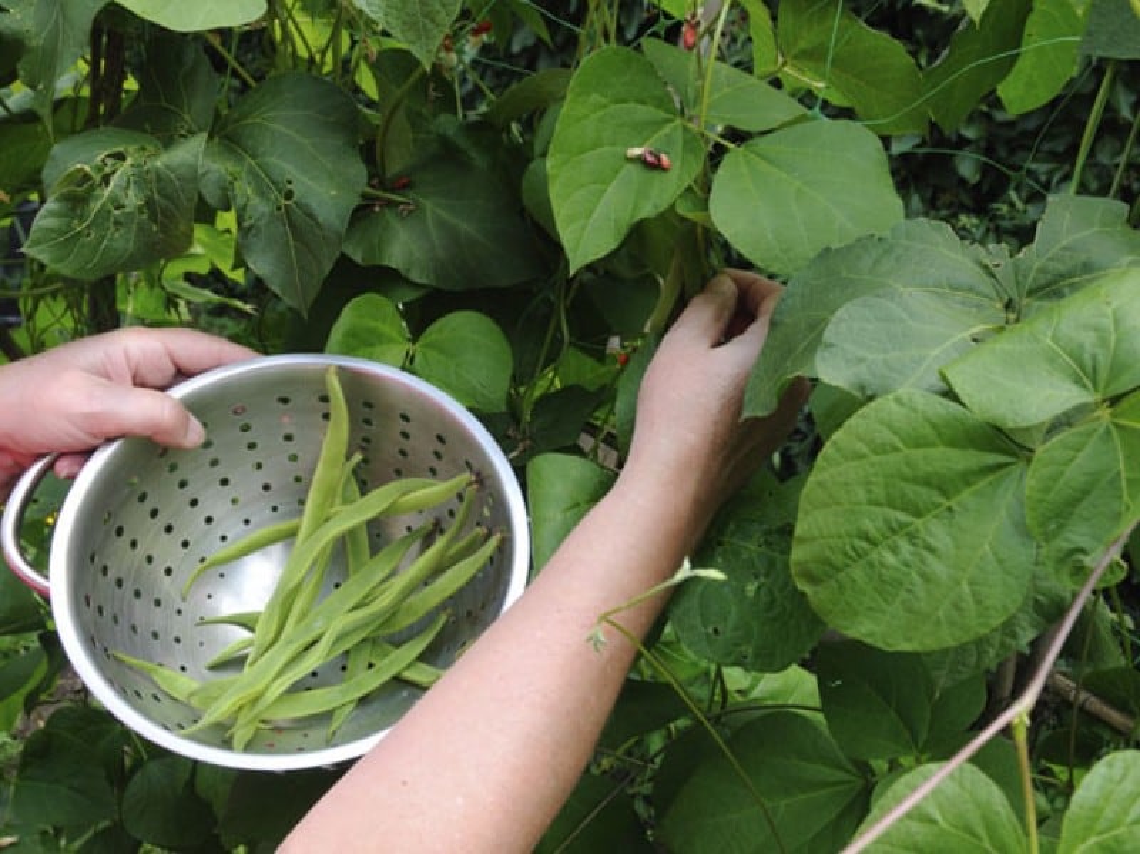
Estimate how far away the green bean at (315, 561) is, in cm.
100.5
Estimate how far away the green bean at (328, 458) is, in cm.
101.4
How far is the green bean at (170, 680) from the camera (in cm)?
96.3
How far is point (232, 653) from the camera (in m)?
1.030
